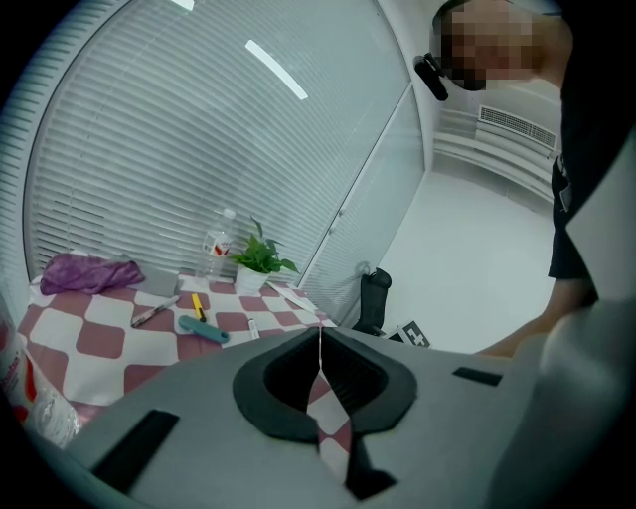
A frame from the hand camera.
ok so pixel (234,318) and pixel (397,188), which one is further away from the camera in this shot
Pixel (397,188)
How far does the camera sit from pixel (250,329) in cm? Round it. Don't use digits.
Thirty-three centimetres
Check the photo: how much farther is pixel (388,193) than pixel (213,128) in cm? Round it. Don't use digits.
Eighty-three centimetres
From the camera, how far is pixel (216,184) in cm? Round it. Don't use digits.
Thirty-six centimetres
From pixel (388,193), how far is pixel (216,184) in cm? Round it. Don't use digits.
One hundred seventeen centimetres
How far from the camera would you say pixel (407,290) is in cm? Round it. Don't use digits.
One hundred forty-nine centimetres
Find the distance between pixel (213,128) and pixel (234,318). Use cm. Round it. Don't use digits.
Fifty centimetres
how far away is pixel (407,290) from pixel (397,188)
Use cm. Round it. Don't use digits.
One hundred seven centimetres
